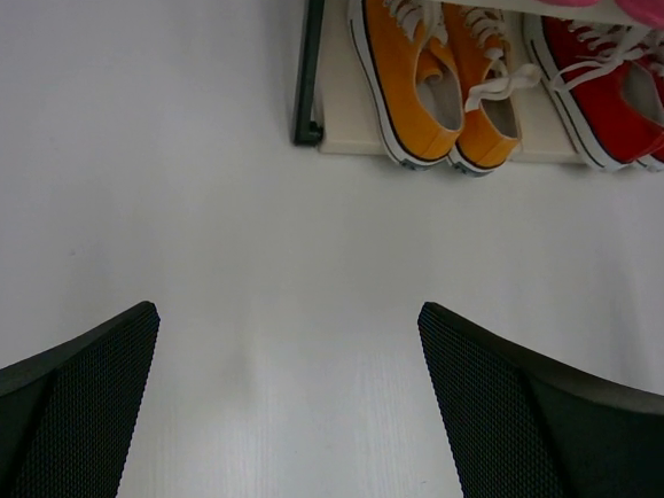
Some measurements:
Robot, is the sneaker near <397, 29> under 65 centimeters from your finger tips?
yes

